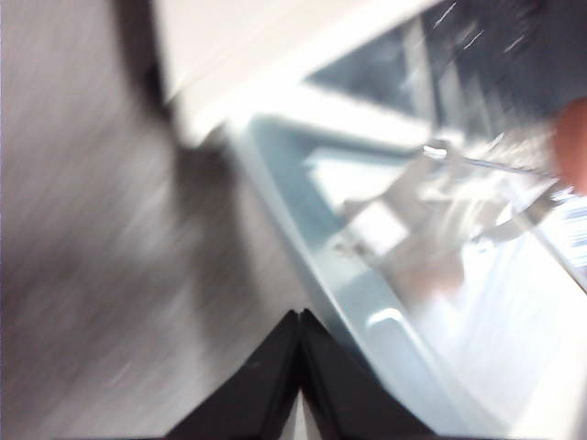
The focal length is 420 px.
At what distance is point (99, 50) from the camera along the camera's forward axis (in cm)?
16.2

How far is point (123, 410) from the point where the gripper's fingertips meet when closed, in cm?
7.0

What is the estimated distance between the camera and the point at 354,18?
0.397 ft

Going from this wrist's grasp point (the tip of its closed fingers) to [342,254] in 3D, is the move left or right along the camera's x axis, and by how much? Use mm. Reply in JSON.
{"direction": "right", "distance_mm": 19}

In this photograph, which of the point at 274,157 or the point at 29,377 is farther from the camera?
the point at 274,157

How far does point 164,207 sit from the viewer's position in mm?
169

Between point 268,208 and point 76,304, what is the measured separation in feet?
0.256

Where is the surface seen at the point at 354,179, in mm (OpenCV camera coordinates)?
(30, -23, 232)

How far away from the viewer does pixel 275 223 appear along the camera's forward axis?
0.577ft

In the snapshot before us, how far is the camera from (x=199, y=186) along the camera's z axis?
0.184 m

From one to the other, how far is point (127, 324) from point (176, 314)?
0.020m

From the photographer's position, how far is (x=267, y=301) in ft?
0.658

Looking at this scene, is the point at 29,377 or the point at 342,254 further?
the point at 342,254

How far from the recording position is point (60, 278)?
134mm

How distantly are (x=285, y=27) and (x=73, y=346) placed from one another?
0.391 feet

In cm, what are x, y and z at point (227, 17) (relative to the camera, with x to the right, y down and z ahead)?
(-2.4, -6.7, 13.8)

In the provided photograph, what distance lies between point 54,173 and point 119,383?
0.241ft

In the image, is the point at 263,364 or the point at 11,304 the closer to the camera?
the point at 263,364

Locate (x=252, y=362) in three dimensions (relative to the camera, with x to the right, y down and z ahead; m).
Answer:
(-0.010, 0.031, 0.091)

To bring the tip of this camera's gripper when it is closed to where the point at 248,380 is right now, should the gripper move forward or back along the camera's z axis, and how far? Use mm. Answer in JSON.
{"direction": "back", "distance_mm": 40}

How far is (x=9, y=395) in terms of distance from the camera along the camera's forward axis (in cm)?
11.6

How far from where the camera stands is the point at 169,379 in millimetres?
154

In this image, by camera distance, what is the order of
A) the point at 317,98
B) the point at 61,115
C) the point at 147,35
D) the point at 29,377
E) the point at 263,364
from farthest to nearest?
1. the point at 317,98
2. the point at 147,35
3. the point at 61,115
4. the point at 29,377
5. the point at 263,364

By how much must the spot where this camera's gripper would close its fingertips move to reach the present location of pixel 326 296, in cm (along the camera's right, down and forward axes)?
(1.0, 0.2, 4.8)

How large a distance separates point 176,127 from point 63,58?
0.156 ft

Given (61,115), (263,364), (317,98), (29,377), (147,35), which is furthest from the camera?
(317,98)
